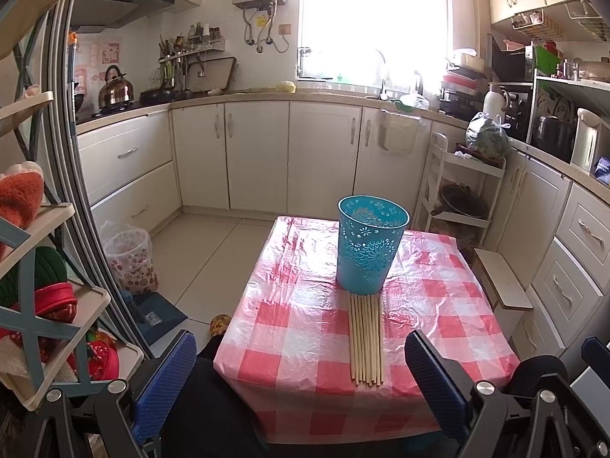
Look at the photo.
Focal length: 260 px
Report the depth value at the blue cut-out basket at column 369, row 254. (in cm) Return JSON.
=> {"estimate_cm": 43.2}
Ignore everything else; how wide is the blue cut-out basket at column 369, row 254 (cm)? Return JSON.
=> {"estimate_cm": 10.8}
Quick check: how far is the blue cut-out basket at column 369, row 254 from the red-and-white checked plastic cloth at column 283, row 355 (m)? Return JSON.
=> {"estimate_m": 0.218}
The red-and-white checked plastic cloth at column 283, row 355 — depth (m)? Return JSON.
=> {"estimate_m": 0.371}
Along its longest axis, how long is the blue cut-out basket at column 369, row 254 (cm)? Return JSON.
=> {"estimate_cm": 19.5}
